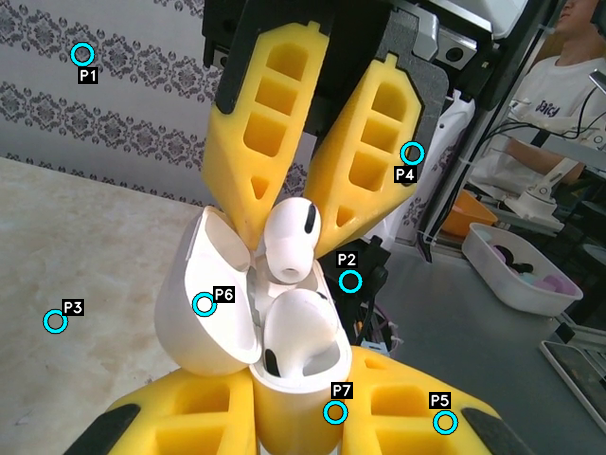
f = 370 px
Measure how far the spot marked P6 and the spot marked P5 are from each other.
About 45 mm
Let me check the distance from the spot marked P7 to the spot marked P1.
About 754 mm
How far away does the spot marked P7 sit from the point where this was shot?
About 72 mm
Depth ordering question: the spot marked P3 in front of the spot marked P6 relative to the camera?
No
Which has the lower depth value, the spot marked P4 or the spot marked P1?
The spot marked P4
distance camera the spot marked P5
About 59 mm
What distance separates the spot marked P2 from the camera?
About 444 mm
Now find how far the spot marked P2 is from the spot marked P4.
About 342 mm
